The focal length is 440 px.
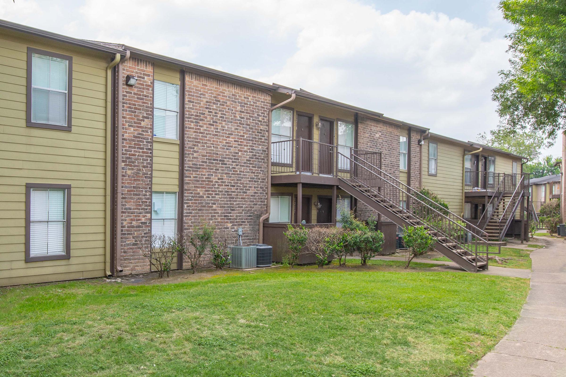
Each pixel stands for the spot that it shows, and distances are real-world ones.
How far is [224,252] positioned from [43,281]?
4.37 metres

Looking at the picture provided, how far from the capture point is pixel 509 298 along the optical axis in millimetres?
8047

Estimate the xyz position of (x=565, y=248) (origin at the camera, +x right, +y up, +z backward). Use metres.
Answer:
(12.67, -2.69, -19.70)

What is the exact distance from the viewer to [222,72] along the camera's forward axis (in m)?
12.0

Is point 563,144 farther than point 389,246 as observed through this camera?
Yes

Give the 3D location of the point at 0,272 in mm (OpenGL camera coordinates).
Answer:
(-5482, -1623, -8539)

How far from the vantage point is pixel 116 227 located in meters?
9.95

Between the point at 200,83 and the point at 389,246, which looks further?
the point at 389,246

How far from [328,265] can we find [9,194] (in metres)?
7.90

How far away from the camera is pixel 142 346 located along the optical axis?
491cm

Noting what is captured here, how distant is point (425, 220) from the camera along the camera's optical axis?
1394 cm

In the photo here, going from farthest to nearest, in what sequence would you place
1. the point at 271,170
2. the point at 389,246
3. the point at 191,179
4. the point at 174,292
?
the point at 389,246 → the point at 271,170 → the point at 191,179 → the point at 174,292

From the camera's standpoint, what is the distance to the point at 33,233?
8984 mm

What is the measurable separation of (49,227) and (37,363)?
5513mm

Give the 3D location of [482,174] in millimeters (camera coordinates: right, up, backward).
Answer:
(11941, 866, -26281)

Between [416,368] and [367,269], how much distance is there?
22.3 ft

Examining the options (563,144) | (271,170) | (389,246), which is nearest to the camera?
(271,170)

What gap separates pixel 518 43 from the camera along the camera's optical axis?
17719 millimetres

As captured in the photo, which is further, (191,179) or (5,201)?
(191,179)

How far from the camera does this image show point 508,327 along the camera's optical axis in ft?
20.6

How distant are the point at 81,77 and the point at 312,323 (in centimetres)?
751

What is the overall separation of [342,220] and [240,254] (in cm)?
444

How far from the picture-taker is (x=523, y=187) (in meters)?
23.5
